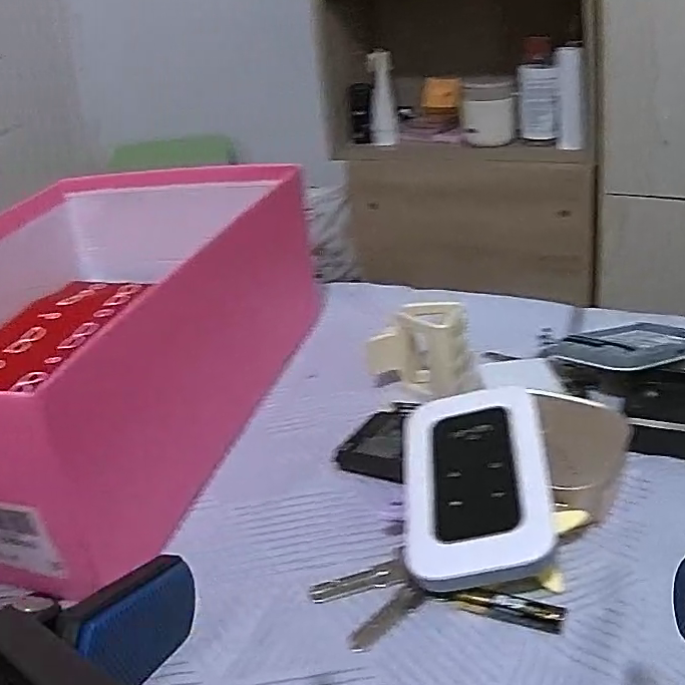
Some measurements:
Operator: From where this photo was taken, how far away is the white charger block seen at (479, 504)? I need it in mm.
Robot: 306 millimetres
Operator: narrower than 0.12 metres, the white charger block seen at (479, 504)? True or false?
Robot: True
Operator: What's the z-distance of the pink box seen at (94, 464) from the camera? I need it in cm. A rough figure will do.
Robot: 28 centimetres
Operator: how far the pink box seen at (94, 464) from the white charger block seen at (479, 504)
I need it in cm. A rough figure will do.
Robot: 16 centimetres
